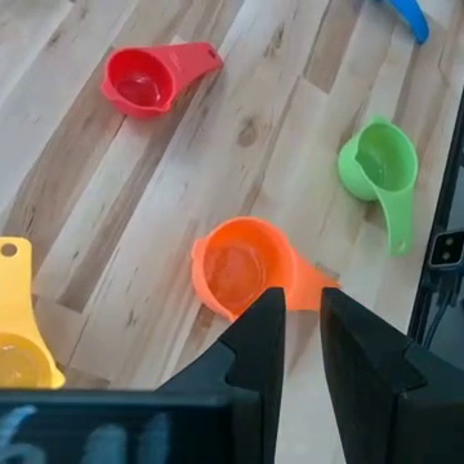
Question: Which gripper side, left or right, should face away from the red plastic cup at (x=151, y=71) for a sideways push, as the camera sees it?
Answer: right

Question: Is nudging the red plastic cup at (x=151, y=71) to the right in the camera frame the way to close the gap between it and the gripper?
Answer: yes

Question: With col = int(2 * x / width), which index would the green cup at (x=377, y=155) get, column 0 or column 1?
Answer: column 1

